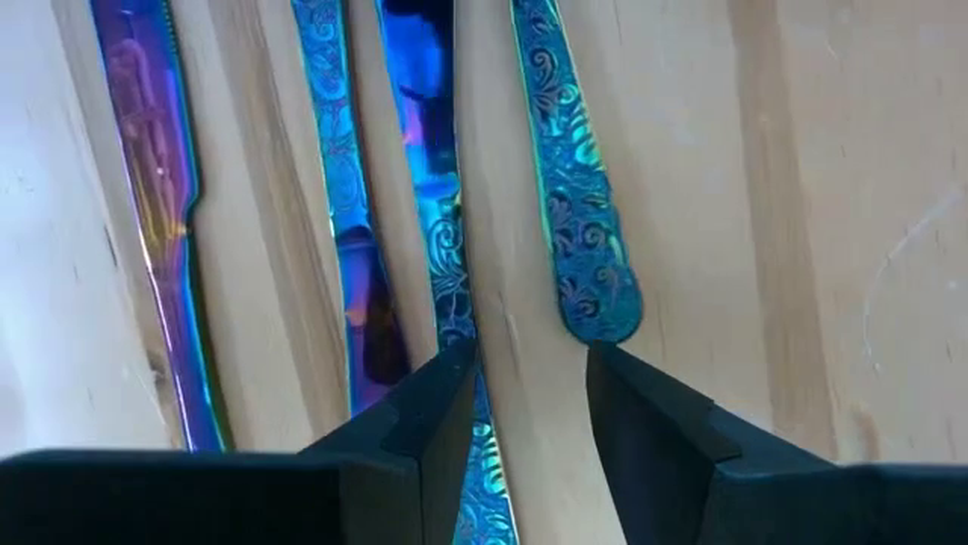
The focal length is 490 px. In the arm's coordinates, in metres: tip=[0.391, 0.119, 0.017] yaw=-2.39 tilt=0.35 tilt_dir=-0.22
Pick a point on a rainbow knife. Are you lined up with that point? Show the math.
Rainbow knife: pixel (599, 295)
Going straight down, the gripper lands at: (538, 353)
Error right in the picture ≈ 0.014 m
Error up in the picture ≈ 0.015 m
Picture right, in the arm's axes = (cos(yaw), sin(yaw)) = (cos(-2.39), sin(-2.39)) = (-0.731, -0.683)
Picture up, in the arm's axes = (-sin(yaw), cos(yaw)) = (0.683, -0.731)
Move = error right * picture right + error up * picture up = 0.014 * (-0.731, -0.683) + 0.015 * (0.683, -0.731) = (0.000, -0.021) m
Target = tip + move = (0.391, 0.119) + (0.000, -0.021) = (0.391, 0.098) m
Distance to move = sqrt(0.000^2 + (-0.021)^2) = 0.021 m
Lined up (within 0.02 m)? 0.021 >= 0.02, so no
